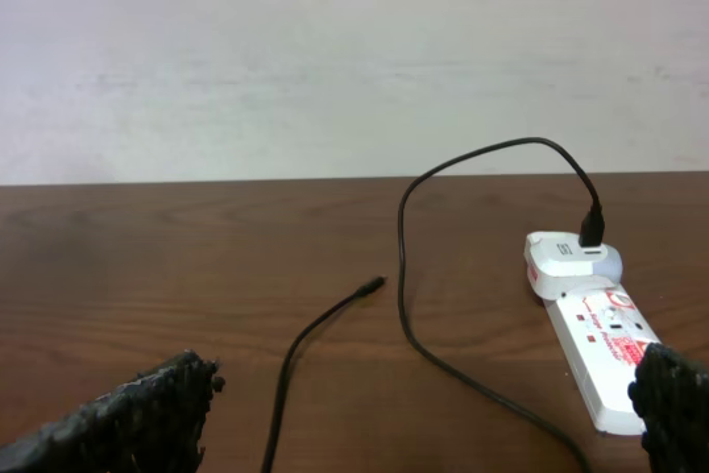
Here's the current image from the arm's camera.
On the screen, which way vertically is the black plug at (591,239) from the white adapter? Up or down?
Up.

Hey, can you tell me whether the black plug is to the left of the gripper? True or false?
False.

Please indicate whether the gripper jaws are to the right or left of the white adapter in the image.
Left.

